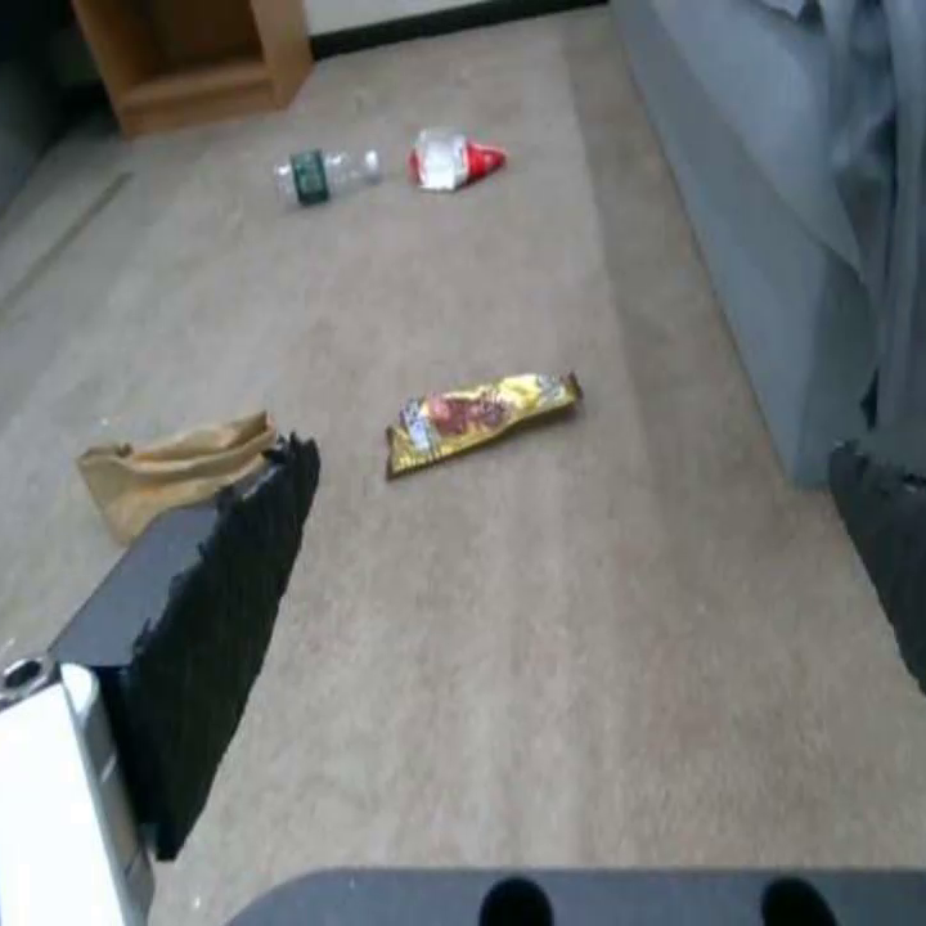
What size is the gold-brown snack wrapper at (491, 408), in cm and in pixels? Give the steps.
Real size ≈ 19.9 cm
Edge pixels: (388, 443), (576, 380)
Size in pixels = √((576 − 388)² + (443 − 380)²) = 198 px
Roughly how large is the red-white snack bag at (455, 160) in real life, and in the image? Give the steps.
Real size ≈ 16.2 cm
Edge pixels: (408, 157), (503, 165)
Size in pixels = √((503 − 408)² + (165 − 157)²) = 95 px
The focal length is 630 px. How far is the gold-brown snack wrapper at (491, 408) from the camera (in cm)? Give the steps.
Depth = focal length × real size ÷ size in pixels = 630 × 19.9 ÷ 198 = 63.3 cm
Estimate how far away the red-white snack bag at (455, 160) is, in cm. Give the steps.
Depth = focal length × real size ÷ size in pixels = 630 × 16.2 ÷ 95 = 107.4 cm
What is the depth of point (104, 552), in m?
0.62
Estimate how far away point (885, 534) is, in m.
0.10
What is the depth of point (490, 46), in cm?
155.0
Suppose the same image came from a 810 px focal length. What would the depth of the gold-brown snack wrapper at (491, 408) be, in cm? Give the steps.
Depth = focal length × real size ÷ size in pixels = 810 × 19.9 ÷ 198 = 81.4 cm
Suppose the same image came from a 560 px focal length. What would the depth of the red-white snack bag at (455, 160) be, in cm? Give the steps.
Depth = focal length × real size ÷ size in pixels = 560 × 16.2 ÷ 95 = 95.5 cm
